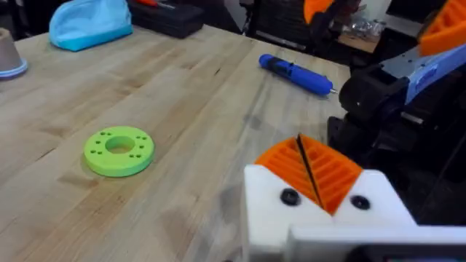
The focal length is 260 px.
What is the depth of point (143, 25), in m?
0.79
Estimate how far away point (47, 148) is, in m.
0.36
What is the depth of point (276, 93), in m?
0.62
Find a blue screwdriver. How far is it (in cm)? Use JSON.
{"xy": [295, 71], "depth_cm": 65.7}
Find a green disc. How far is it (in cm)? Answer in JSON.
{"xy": [119, 151], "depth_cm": 37.5}
